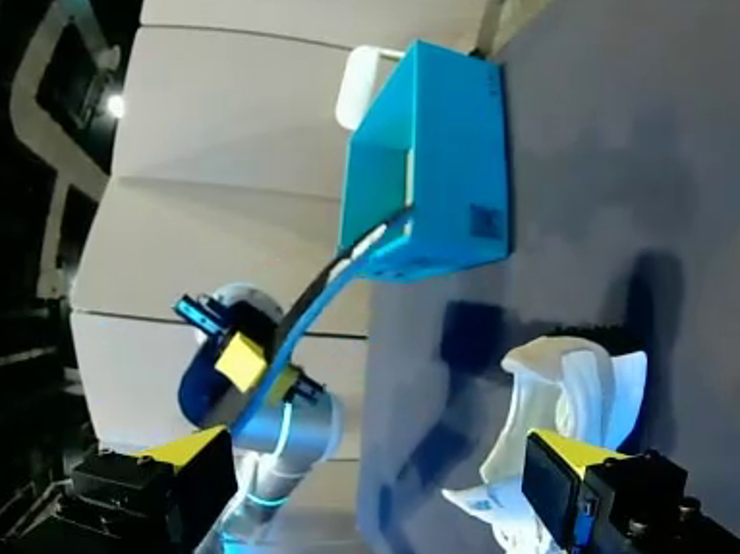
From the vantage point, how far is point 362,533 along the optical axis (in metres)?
0.929

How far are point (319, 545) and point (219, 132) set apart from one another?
2224mm

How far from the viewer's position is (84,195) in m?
4.974

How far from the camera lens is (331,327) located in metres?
1.778

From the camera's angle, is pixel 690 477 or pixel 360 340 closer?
pixel 690 477

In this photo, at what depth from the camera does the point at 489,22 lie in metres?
1.901

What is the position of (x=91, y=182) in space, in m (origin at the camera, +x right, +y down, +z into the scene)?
(-4.204, -1.453, 4.993)

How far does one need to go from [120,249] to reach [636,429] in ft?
6.303

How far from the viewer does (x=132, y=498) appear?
61 mm

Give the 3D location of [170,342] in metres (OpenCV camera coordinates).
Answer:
(-0.859, 0.278, 1.592)

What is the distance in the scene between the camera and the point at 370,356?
101.3 cm

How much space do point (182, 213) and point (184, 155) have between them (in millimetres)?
303

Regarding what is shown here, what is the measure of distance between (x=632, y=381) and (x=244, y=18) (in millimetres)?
2138

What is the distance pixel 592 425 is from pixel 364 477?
33.43 inches

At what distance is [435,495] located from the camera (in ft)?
1.974

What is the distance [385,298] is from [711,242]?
75.9 cm

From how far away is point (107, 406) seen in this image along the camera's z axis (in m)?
1.630

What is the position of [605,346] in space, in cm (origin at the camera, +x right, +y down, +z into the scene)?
(22.1, 6.4, 33.3)

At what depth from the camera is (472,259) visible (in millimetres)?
538

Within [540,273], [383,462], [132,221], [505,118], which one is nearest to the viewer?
[540,273]

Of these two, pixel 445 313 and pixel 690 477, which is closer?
pixel 690 477

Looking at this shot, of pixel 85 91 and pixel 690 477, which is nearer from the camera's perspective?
pixel 690 477

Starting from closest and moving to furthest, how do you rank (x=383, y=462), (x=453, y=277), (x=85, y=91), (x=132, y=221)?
(x=453, y=277) < (x=383, y=462) < (x=132, y=221) < (x=85, y=91)
